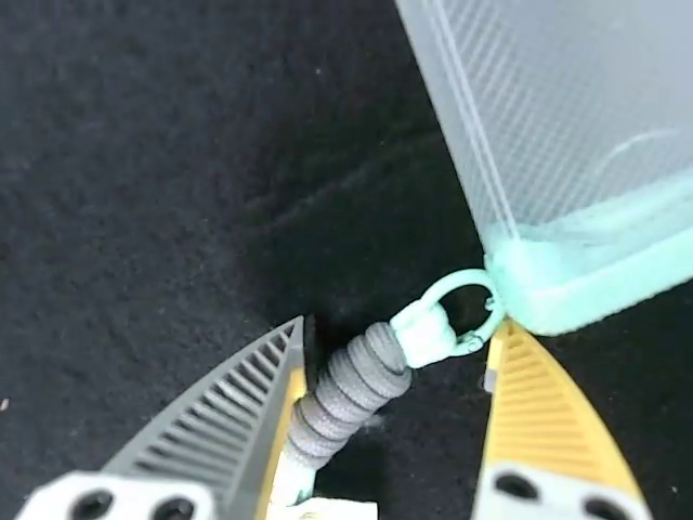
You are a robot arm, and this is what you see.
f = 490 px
Depth of point column 554, row 225 from the viewer? Measure in cm. Reply in plain English.

The depth is 10.1 cm.

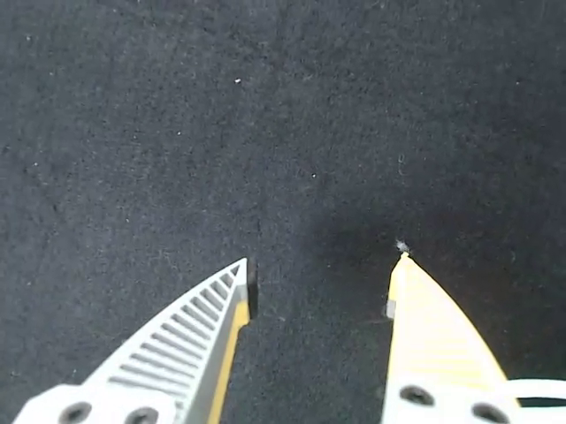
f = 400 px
Depth of point column 539, row 302 from the viewer? Measure in cm. Reply in plain English.

The depth is 17.2 cm.

